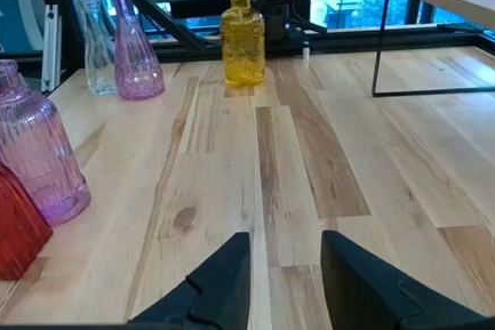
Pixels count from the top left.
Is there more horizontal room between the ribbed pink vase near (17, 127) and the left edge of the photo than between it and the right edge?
no
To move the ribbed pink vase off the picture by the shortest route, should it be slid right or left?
left
